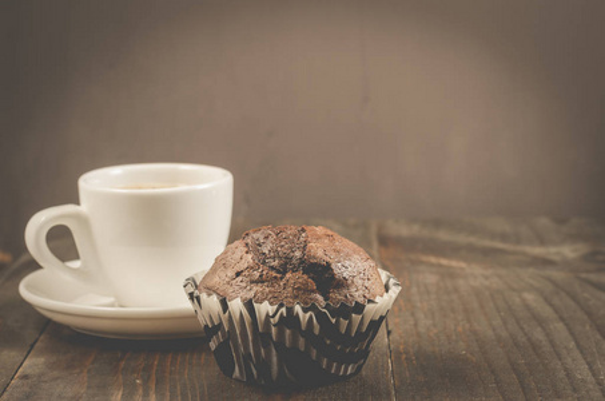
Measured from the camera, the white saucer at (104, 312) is 17 inches away.
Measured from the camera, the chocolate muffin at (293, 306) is 16 inches away.
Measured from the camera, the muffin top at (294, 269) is 16 inches away.
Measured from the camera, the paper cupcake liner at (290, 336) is 16 inches away.
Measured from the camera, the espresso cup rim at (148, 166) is 20 inches away.
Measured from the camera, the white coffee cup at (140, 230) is 18 inches away.
